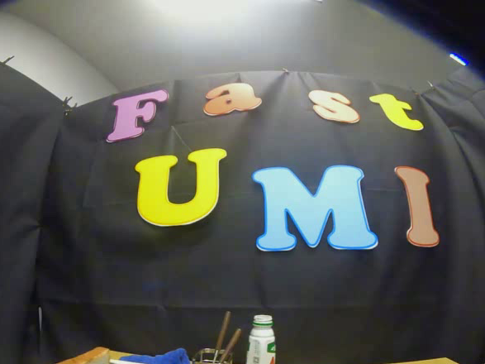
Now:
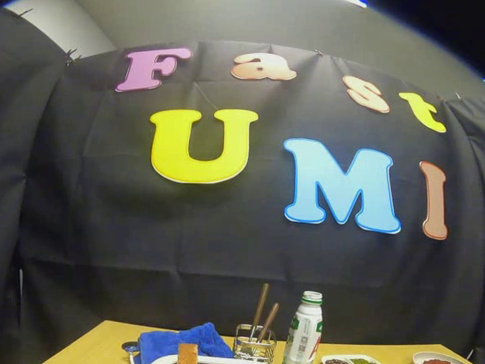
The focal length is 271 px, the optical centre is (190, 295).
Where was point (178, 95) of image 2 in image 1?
[158, 141]
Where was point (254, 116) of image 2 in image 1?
[223, 153]
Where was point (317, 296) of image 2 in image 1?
[266, 319]
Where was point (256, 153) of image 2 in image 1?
[228, 188]
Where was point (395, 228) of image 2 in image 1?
[371, 243]
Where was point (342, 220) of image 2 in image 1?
[314, 243]
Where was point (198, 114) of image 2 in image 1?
[174, 159]
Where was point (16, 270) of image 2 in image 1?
[36, 308]
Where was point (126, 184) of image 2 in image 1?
[118, 230]
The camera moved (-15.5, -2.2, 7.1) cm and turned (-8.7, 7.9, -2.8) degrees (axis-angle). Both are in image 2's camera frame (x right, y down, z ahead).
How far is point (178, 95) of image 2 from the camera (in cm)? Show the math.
In image 1: (158, 141)
Lens distortion: too large to triangulate
Estimated depth ≈ 64.7 cm
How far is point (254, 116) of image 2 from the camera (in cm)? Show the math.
In image 1: (223, 153)
Lens distortion: too large to triangulate
Estimated depth ≈ 62.4 cm
